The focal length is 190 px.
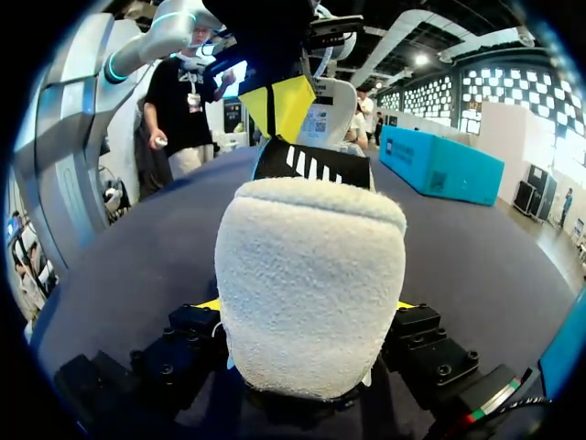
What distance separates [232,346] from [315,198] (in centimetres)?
5.5

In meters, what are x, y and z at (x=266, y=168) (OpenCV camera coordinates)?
(-0.019, -0.028, 0.090)

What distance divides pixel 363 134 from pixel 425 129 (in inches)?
211.49

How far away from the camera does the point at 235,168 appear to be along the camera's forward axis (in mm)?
522

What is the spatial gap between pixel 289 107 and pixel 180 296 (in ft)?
0.572

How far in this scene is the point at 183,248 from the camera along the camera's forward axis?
0.201 meters

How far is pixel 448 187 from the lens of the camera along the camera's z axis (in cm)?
35.9

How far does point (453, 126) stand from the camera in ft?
13.989

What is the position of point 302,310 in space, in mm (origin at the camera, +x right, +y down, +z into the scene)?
(-1, 23, 49)

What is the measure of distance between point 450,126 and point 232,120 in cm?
662.3

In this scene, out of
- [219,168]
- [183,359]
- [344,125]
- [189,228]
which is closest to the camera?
[183,359]

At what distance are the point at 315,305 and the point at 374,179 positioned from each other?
463mm

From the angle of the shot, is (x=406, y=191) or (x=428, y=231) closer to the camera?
(x=428, y=231)

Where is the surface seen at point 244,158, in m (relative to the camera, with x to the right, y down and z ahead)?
(-0.224, -0.243, 0.643)

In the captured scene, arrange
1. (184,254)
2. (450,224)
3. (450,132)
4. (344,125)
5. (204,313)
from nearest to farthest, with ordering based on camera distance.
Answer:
(204,313) < (344,125) < (184,254) < (450,224) < (450,132)

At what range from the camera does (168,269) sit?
0.169 metres

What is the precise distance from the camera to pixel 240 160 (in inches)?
24.01

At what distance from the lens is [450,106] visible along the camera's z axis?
403.8 centimetres

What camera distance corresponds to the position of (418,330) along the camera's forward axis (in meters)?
0.061

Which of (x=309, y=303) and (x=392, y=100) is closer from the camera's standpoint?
(x=309, y=303)

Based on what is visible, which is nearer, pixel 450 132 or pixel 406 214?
pixel 406 214

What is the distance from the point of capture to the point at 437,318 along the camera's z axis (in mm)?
60

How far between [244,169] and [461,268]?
0.538m
